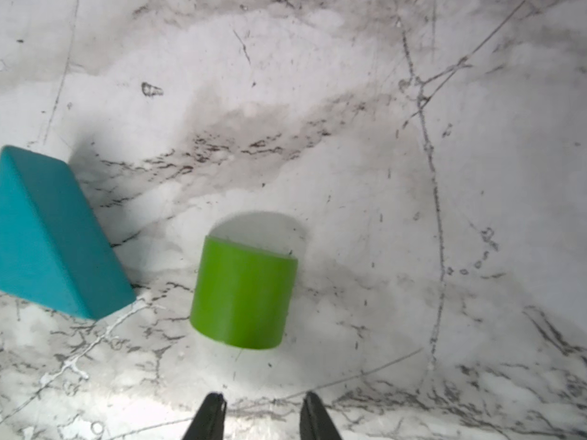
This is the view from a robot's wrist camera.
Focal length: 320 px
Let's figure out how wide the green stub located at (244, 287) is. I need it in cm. 3.2
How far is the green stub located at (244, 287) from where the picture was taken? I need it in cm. 10.2
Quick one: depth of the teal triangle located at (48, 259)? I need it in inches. 3.8
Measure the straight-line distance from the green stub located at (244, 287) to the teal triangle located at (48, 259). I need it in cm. 6.0
